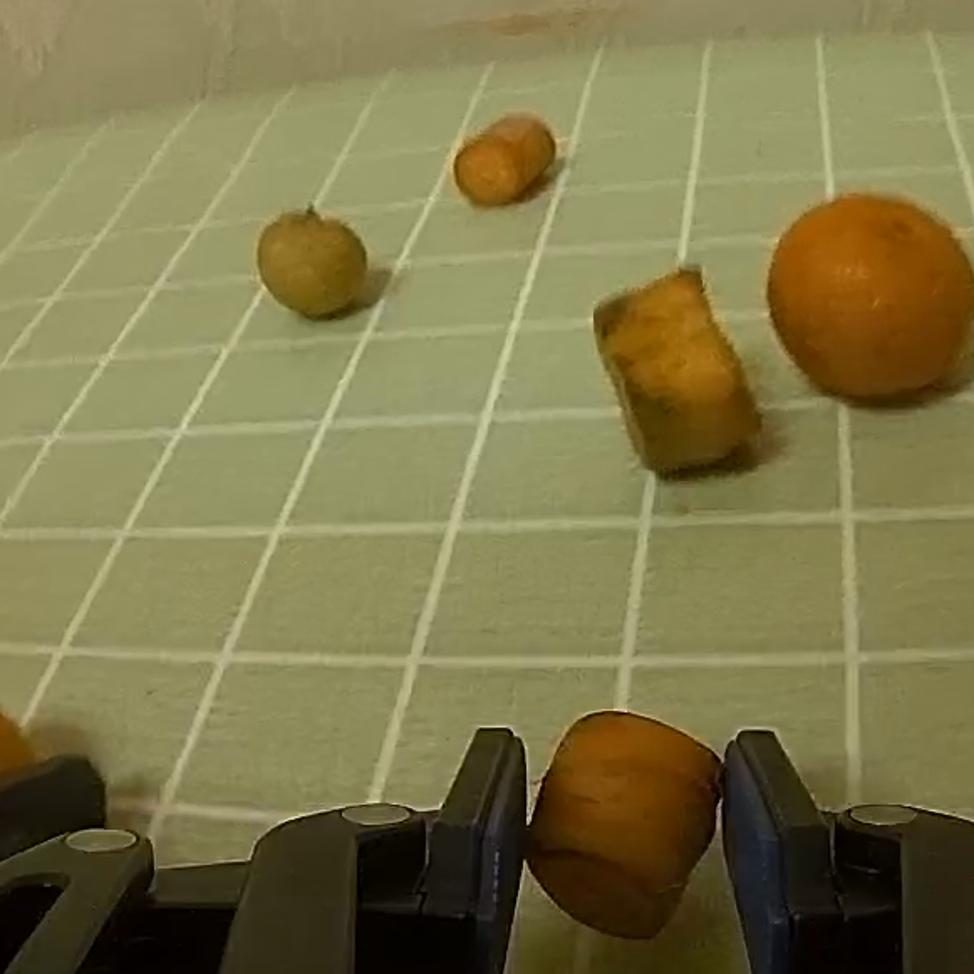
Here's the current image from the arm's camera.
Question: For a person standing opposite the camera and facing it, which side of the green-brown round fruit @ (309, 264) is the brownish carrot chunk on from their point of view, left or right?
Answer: left

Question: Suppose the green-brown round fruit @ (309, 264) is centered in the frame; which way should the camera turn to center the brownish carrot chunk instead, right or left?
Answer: right

